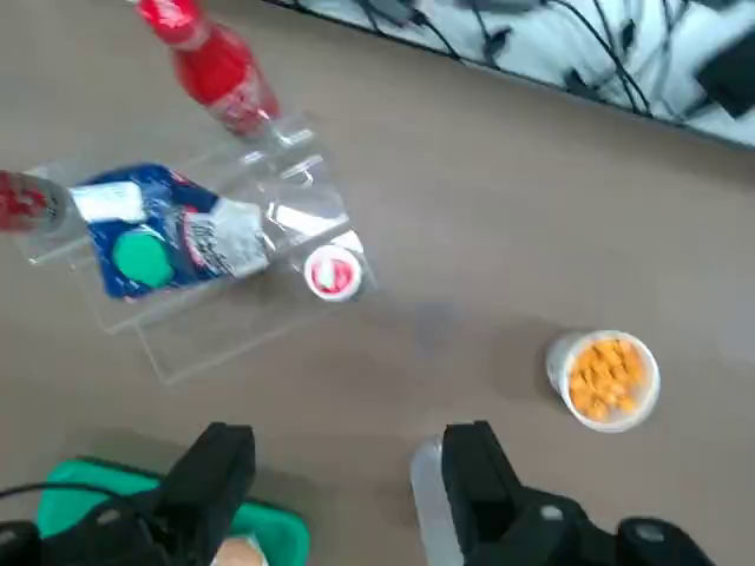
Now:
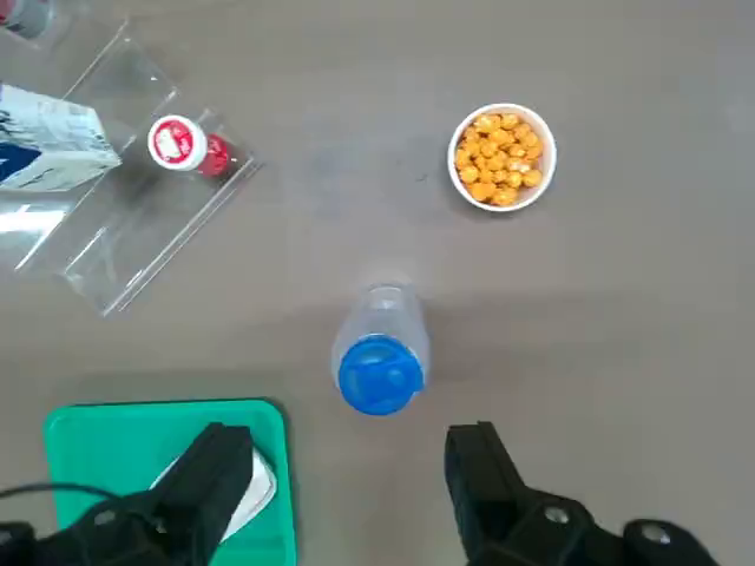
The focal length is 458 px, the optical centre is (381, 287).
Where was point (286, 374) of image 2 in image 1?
[324, 493]
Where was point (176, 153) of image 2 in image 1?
[330, 284]
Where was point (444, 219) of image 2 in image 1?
[525, 399]
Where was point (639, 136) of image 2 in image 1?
[711, 384]
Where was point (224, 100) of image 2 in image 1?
[366, 220]
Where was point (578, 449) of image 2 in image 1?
out of view
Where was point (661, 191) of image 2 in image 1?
[713, 436]
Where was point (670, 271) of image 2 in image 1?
[698, 507]
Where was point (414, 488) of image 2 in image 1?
out of view
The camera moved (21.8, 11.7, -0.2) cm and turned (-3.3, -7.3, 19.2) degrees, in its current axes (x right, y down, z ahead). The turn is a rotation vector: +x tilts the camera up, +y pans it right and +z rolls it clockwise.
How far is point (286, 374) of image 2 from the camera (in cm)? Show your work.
Match in image 1: (324, 493)
Lens distortion: small
With the camera's turn undone = (324, 493) rotated by (3.3, 7.3, -19.2) degrees = (447, 460)
Shift in x = 447 - 286 = 161 px
Pixels from centre = 447 - 381 = 66 px
Depth = (focal length * move right - pixels from centre * move ahead) / shift = (458 * 21.8 - 66 * (-0.2)) / 161 = (9984.4 - (-13.2)) / 161 = 9997.6 / 161 = 62.1 cm
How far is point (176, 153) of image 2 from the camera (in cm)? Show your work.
Match in image 1: (330, 284)
Lens distortion: small
With the camera's turn undone = (330, 284) rotated by (3.3, 7.3, -19.2) degrees = (385, 265)
Shift in x = 385 - 176 = 209 px
Pixels from centre = 385 - 381 = 4 px
Depth = (focal length * move right - pixels from centre * move ahead) / shift = (458 * 21.8 - 4 * (-0.2)) / 209 = (9984.4 - (-0.8)) / 209 = 9985.2 / 209 = 47.8 cm
